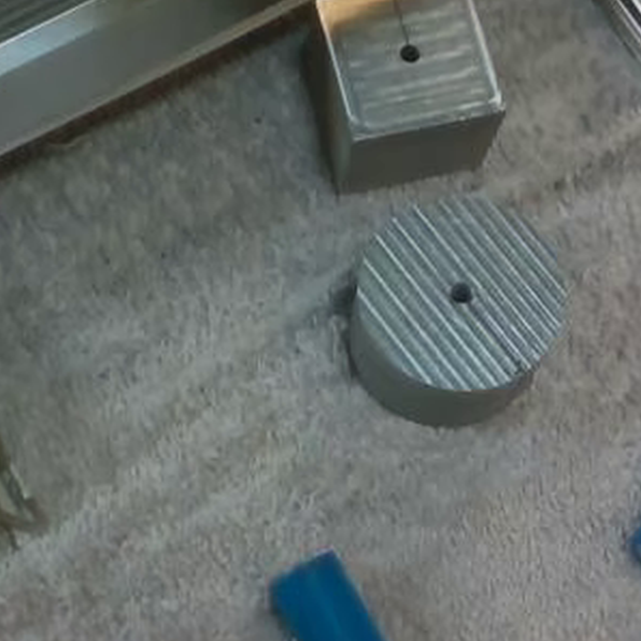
Question: Does a 0.026m opening suffice to grasp the grey round disc @ column 457, row 317 across its width? Reply YES or NO.
Answer: NO.

Question: depth of the grey round disc @ column 457, row 317
Use metres. Roughly is fine. Leave out the unit.
Answer: 0.31

